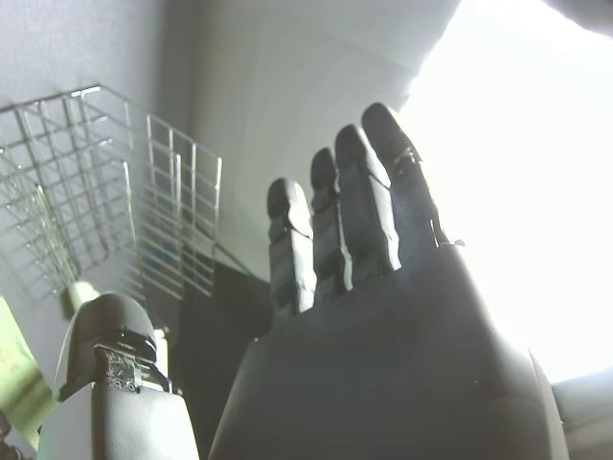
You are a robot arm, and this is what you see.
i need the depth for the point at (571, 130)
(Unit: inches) It's roughly 13.0 inches from the lens.
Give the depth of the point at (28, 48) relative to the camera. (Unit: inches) Somewhere near 8.7 inches.
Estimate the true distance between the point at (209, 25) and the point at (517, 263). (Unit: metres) Looks like 0.502 metres.
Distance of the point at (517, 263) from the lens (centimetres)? Somewhere near 44.6 centimetres.
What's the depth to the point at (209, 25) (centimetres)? 34.7 centimetres from the camera.
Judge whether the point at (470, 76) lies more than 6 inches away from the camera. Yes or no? Yes.
